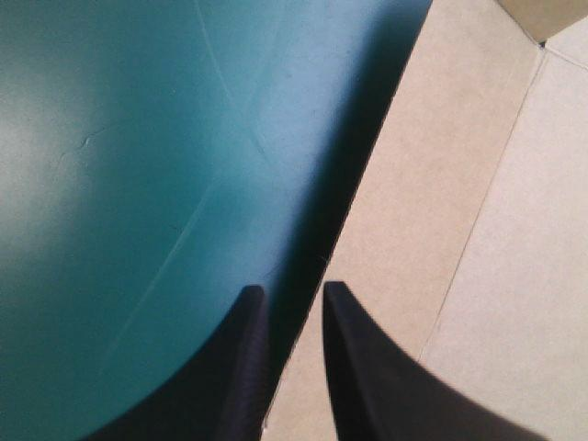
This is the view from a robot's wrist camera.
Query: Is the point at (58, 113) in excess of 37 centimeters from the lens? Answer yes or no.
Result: no
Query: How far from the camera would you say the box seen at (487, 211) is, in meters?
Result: Somewhere near 0.261 meters.
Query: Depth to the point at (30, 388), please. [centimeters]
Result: The depth is 23.0 centimeters.
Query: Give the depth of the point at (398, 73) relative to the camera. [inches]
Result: 9.5 inches from the camera.
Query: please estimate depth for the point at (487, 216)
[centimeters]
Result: Looks like 26.2 centimeters.
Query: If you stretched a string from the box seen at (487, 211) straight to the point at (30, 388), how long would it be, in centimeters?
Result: Estimated: 26.0 centimeters.
